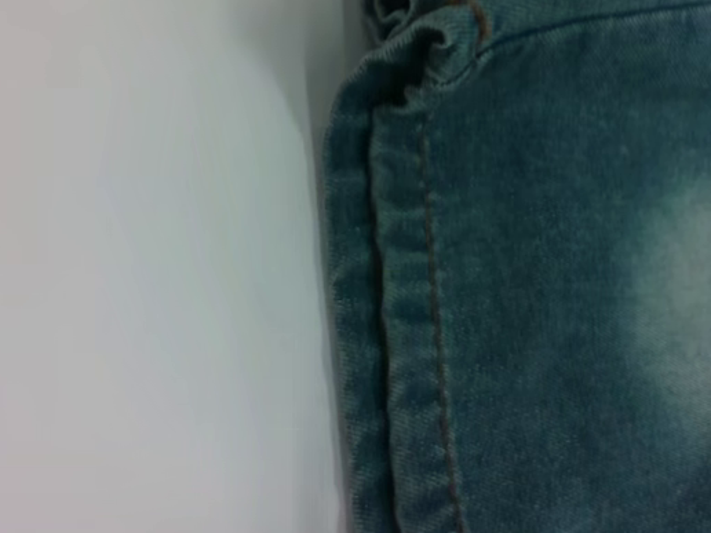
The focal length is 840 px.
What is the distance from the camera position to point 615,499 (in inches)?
9.25

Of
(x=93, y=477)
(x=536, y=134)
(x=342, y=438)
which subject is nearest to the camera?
(x=93, y=477)

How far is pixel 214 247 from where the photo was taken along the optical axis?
18.3 centimetres

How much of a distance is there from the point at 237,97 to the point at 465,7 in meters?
0.055

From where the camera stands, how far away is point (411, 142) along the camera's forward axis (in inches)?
8.23

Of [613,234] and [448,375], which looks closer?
[448,375]

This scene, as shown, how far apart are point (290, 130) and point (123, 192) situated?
4.3cm

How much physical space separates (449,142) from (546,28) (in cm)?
3.7

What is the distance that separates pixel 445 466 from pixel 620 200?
0.322 ft

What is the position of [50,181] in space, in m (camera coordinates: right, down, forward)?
(-0.060, -0.017, 0.166)

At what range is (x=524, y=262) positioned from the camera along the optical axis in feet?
0.743

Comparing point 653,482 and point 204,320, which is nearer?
point 204,320

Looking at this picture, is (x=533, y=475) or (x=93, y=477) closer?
(x=93, y=477)

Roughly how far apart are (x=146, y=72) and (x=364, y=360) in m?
0.082

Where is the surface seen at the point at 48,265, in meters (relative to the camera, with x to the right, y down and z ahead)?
(-0.060, 0.000, 0.164)

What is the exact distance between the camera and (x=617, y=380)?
0.788 ft

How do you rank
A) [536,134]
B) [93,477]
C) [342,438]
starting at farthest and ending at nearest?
[536,134], [342,438], [93,477]

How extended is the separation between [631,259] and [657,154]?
3.5cm

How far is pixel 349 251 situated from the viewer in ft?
0.657

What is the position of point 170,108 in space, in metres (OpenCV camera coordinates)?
(-0.040, -0.034, 0.180)

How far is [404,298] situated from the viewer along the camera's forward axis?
0.206 metres

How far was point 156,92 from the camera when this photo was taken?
0.179 m

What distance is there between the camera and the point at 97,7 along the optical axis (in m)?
0.174
